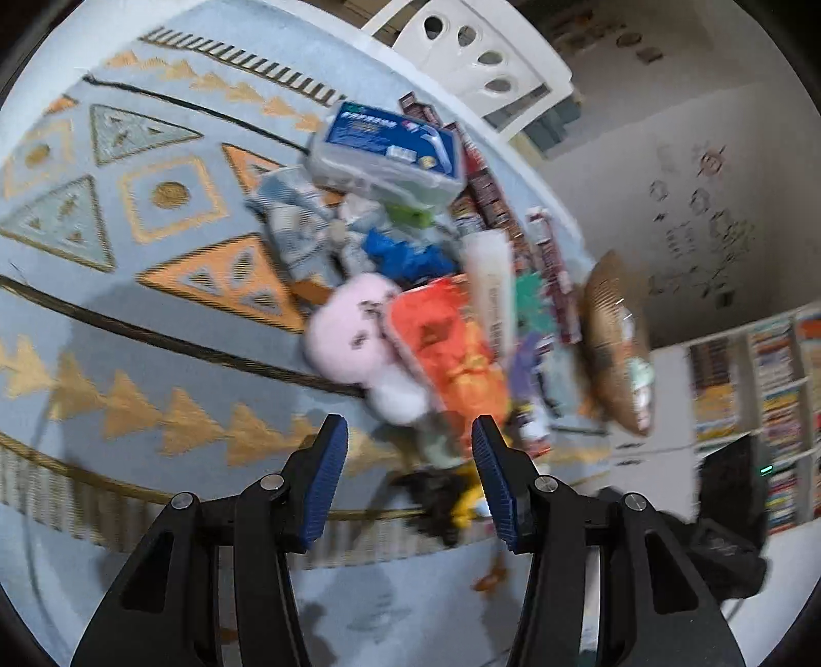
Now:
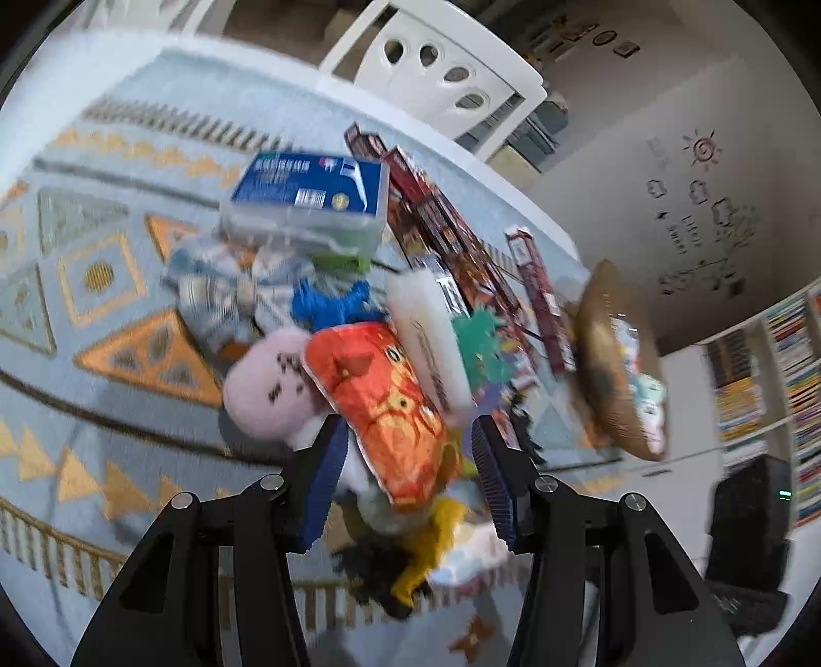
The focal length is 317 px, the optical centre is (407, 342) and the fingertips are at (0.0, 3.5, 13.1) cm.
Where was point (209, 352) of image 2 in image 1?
[292, 279]
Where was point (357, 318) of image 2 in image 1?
[432, 270]
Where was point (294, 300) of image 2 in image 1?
[368, 241]
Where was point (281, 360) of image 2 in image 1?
[366, 306]
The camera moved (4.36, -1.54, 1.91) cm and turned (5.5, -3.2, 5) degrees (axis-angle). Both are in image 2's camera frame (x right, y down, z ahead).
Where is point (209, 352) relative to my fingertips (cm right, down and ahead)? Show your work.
In image 1: (292, 279)
Lens distortion: too large to triangulate
Depth: about 12.6 cm
Right of the camera: about -9.1 cm
Down from the camera: about 0.4 cm
From the fingertips = (right, down, depth) - fingertips = (-9.1, 0.4, 12.6) - (0.0, 3.5, 13.1) = (-9.1, -3.1, -0.5) cm
Would closing now pinch that exact spot? no
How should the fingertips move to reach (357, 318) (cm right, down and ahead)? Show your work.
In image 1: (432, 270)
Lens distortion: small
Corrected for the turn = (432, 270) rotated by (-5.5, 3.2, -5) degrees = (444, 298)
Disparity in x = 444 - 357 = 87 px
Pixels from centre = 444 - 407 = 37 px
Depth = (focal length * move right - pixels from centre * move ahead) / disparity = (317 * 4.36 - 37 * 1.91) / 87 = (1382.12 - 70.67) / 87 = 1311.45 / 87 = 15.1 cm
Right of the camera = (x - centre x) * depth / focal length = (357 - 407) * 15.1 / 317 = -2.4 cm
Down from the camera = (y - centre y) * depth / focal length = (318 - 342) * 15.1 / 317 = -1.1 cm
From the fingertips = (right, down, depth) - fingertips = (-2.4, -1.1, 15.1) - (0.0, 3.5, 13.1) = (-2.4, -4.6, 2.0) cm
Would closing now pinch that exact spot? no
